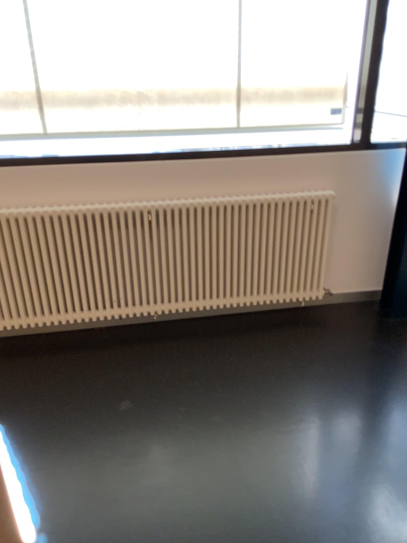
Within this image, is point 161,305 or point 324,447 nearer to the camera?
point 324,447

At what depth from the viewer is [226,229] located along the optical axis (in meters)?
2.78

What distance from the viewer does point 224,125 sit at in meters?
2.79

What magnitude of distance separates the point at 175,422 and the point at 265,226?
131 centimetres

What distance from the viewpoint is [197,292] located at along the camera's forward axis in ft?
9.57

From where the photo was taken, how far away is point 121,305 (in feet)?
9.47

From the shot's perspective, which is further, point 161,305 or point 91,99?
point 161,305

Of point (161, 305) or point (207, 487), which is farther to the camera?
point (161, 305)

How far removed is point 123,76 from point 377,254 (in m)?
2.06

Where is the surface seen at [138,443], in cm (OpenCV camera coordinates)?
(-30, 81, 204)

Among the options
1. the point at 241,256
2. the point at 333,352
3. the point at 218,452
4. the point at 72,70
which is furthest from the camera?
the point at 241,256

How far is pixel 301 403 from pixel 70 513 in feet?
3.88

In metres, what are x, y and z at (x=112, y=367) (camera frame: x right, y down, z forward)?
(-0.53, 0.59, 2.59)

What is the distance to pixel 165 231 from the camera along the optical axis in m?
2.76

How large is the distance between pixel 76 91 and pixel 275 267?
1.61 meters

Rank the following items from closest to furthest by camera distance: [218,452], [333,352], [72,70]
[218,452] → [72,70] → [333,352]

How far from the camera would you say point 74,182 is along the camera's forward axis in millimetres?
2590

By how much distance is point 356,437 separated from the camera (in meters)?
2.04

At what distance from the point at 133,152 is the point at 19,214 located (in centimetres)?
73

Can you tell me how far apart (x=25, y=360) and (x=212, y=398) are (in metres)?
1.17

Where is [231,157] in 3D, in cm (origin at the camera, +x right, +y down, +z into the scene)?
(17, -66, 268)

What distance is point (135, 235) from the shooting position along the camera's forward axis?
8.97 feet

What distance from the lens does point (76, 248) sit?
2.65m
